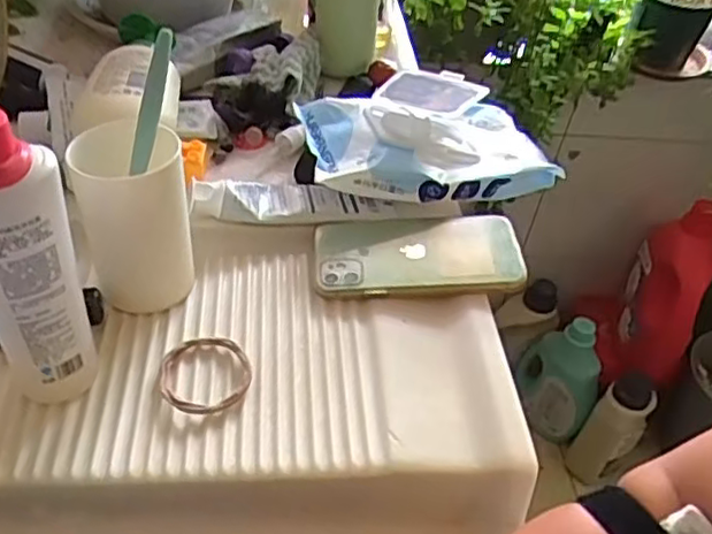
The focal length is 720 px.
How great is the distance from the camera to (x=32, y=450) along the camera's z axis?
16.09 inches

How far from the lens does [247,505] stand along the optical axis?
0.42 m

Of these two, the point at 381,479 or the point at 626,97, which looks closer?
the point at 381,479

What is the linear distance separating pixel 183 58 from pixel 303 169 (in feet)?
0.66

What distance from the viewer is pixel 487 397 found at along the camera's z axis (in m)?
0.45

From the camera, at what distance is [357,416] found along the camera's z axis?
1.450 ft

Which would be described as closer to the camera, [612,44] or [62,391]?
[62,391]

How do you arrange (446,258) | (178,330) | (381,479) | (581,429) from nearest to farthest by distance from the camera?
1. (381,479)
2. (178,330)
3. (446,258)
4. (581,429)

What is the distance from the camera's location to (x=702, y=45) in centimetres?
141.6

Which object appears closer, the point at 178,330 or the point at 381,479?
the point at 381,479

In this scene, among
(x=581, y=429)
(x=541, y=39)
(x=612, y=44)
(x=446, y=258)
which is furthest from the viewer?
(x=581, y=429)

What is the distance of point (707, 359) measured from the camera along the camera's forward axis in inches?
65.63

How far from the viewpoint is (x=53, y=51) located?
0.75 metres

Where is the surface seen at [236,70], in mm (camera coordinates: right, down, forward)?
(-116, -190, 694)

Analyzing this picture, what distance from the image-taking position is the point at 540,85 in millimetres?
1215

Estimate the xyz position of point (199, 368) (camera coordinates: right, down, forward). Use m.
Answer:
(-0.100, 0.065, 0.458)

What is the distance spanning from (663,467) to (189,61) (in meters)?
0.54

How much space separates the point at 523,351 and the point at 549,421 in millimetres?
167

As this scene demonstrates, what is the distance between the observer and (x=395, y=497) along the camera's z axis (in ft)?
1.41

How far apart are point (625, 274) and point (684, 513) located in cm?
147.7

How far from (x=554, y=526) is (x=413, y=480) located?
4.25 inches

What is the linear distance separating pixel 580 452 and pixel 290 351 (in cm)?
132.4

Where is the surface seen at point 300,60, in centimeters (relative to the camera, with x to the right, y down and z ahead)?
(-5.2, -19.3, 67.3)
